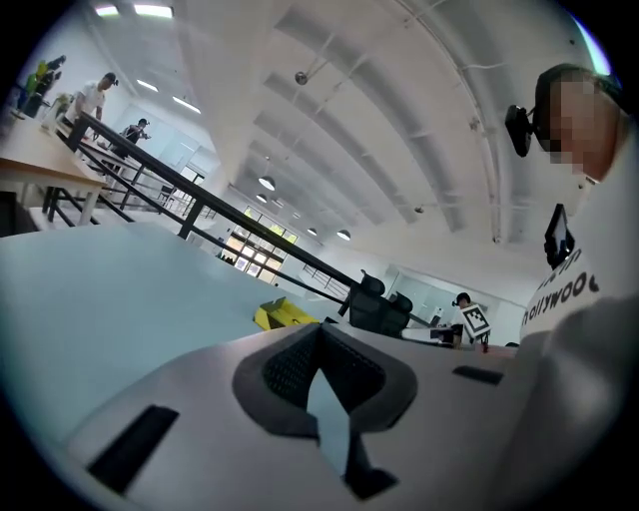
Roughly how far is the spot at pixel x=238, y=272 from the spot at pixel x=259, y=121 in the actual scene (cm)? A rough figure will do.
about 470 cm
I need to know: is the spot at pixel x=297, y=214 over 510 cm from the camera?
yep
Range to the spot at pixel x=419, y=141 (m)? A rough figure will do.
about 1.99 m
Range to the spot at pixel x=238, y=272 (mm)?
about 680 mm
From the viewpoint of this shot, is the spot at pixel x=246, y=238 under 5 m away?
nope
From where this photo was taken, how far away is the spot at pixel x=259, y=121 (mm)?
about 3215 mm
